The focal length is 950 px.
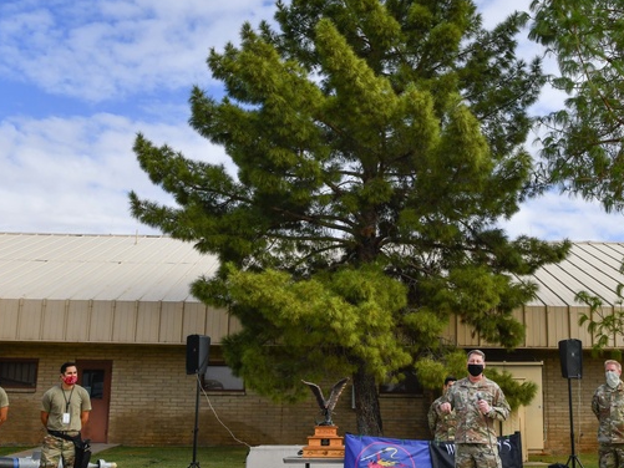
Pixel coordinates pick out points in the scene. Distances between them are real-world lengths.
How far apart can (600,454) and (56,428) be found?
6823 millimetres

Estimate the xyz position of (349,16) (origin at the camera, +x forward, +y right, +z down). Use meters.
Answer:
(20.78, 0.82, -4.79)

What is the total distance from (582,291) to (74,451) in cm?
1520

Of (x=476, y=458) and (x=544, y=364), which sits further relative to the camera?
(x=544, y=364)

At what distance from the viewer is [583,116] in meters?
20.4

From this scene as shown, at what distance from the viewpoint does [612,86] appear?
785 inches

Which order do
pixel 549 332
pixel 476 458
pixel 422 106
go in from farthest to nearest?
pixel 549 332, pixel 422 106, pixel 476 458

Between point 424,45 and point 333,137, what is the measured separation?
300cm

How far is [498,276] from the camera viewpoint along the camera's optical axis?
19646mm

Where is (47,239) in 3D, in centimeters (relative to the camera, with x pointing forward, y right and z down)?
(3259, -867, 15)

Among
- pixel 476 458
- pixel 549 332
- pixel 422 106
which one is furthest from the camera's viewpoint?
pixel 549 332

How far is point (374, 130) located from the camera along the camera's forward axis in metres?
19.3

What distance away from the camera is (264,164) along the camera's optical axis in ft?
65.5

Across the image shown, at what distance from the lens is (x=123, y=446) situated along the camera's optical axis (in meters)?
24.0

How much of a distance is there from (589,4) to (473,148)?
502cm

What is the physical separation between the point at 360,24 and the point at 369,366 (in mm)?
7632

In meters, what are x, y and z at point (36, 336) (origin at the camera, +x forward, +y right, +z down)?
(23.84, -6.56, 2.44)

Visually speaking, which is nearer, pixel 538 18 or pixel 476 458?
pixel 476 458

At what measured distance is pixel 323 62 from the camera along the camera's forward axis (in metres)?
19.6

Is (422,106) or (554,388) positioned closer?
(422,106)

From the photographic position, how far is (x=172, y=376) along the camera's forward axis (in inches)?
962

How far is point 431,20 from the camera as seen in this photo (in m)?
21.0

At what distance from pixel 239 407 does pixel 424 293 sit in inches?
261
